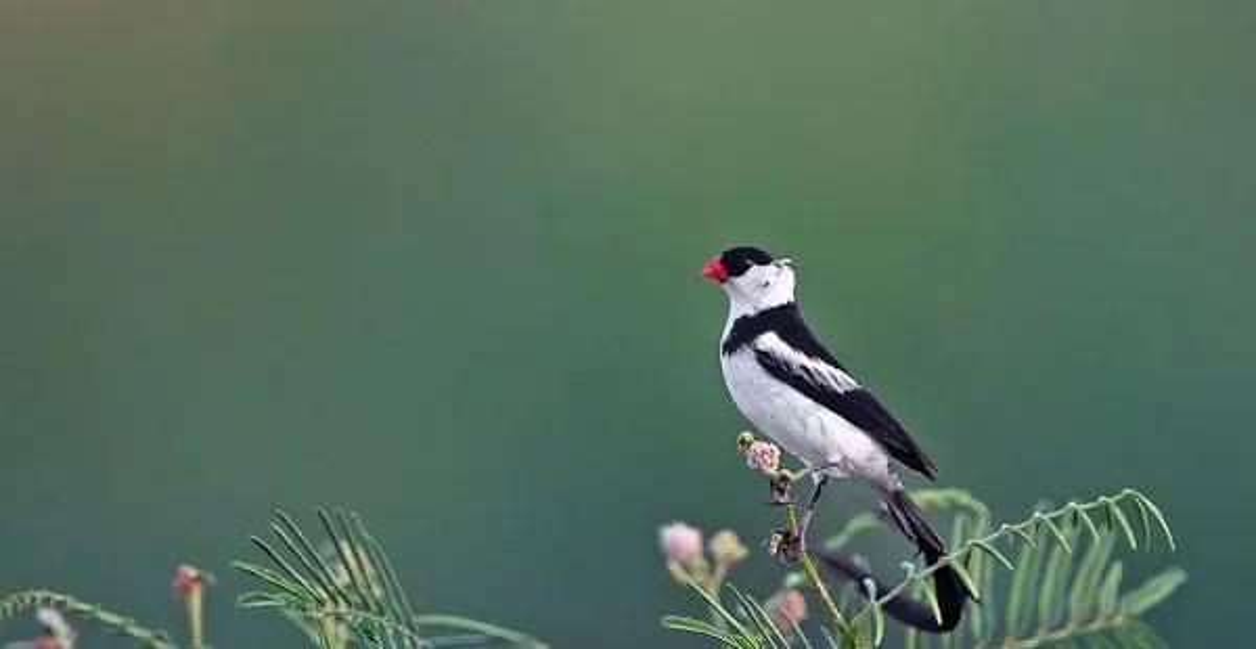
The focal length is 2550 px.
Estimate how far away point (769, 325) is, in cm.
79.9
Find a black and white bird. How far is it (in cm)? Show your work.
Location: (811, 394)
Endpoints: (710, 260), (932, 557)
Span in pixels = √((932 − 710)² + (557 − 260)²) = 371 px
Real span ≈ 11.2 cm
Distance from the camera = focal length × real span ÷ span in pixels = 2550 × 11.2 ÷ 371 = 77.0 cm
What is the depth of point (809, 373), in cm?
77.3
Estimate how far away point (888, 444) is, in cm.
74.4
